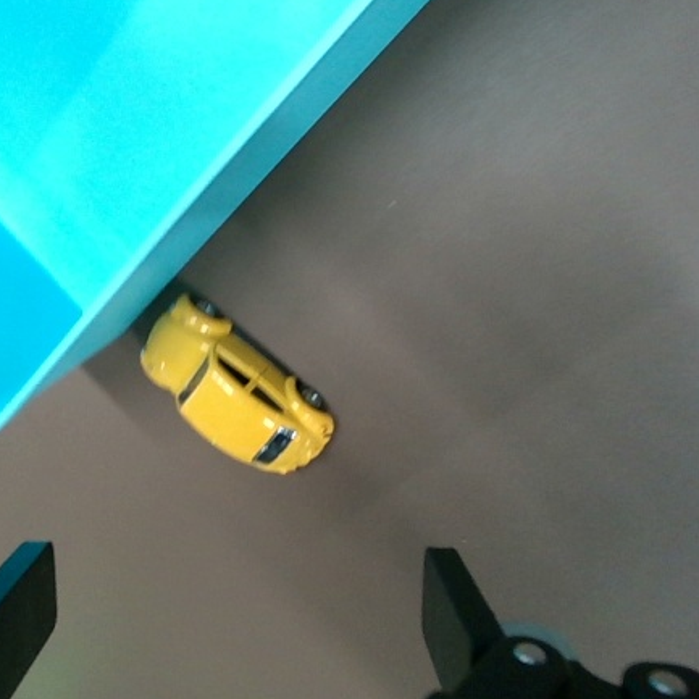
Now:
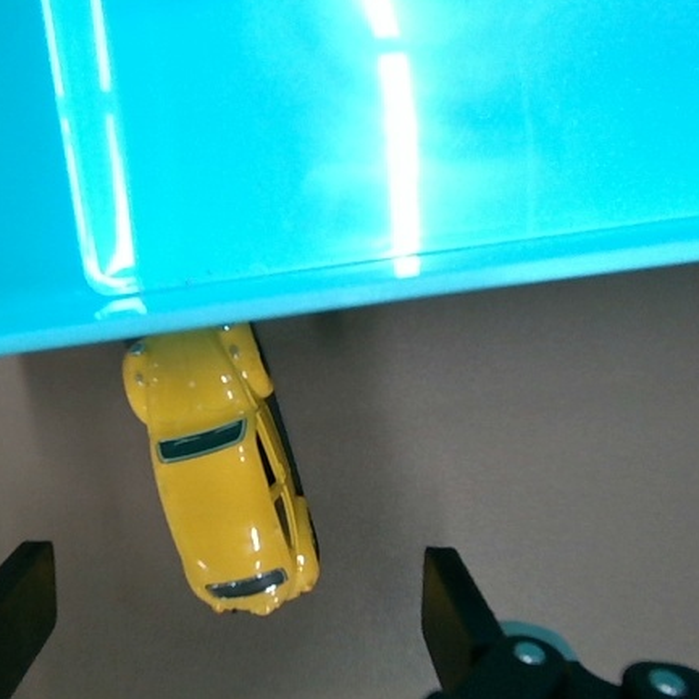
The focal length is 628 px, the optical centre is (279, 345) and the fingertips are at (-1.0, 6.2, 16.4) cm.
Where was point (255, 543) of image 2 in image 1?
[265, 420]
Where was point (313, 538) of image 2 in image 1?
[308, 398]
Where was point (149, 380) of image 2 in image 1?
[159, 364]
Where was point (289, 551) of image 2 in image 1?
[284, 414]
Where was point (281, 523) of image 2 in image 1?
[265, 402]
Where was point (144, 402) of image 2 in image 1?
[163, 376]
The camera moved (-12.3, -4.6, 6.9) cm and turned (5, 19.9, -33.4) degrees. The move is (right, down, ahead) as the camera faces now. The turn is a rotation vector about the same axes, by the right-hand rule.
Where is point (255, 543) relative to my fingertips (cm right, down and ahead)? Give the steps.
Match in image 1: (265, 420)
Lens distortion: small
With the camera's turn undone = (265, 420) rotated by (-5, -19.9, 33.4) degrees = (-14, 394)
Shift in x = -14 - 255 = -269 px
Pixels from centre = -14 - 279 = -293 px
Depth = (focal length * move right - pixels from centre * move ahead) / shift = (628 * (-12.3) - (-293) * 6.9) / (-269) = (-7724.4 - (-2021.7)) / (-269) = -5702.7 / (-269) = 21.2 cm
Right of the camera = (x - centre x) * depth / focal length = (255 - 279) * 21.2 / 628 = -0.8 cm
Down from the camera = (y - centre y) * depth / focal length = (543 - 345) * 21.2 / 628 = 6.7 cm
From the fingertips = (right, down, depth) - fingertips = (-0.8, 6.7, 21.2) - (-1.0, 6.2, 16.4) = (0.2, 0.5, 4.8) cm
Would closing now pinch that exact spot? no
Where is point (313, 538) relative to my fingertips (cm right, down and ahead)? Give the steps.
Match in image 1: (308, 398)
Lens distortion: small
With the camera's turn undone = (308, 398) rotated by (-5, -19.9, 33.4) degrees = (42, 398)
Shift in x = 42 - 313 = -271 px
Pixels from centre = 42 - 279 = -237 px
Depth = (focal length * move right - pixels from centre * move ahead) / shift = (628 * (-12.3) - (-237) * 6.9) / (-271) = (-7724.4 - (-1635.3)) / (-271) = -6089.1 / (-271) = 22.5 cm
Right of the camera = (x - centre x) * depth / focal length = (313 - 279) * 22.5 / 628 = 1.2 cm
Down from the camera = (y - centre y) * depth / focal length = (538 - 345) * 22.5 / 628 = 6.9 cm
From the fingertips = (right, down, depth) - fingertips = (1.2, 6.9, 22.5) - (-1.0, 6.2, 16.4) = (2.2, 0.7, 6.1) cm
Would closing now pinch that exact spot? no
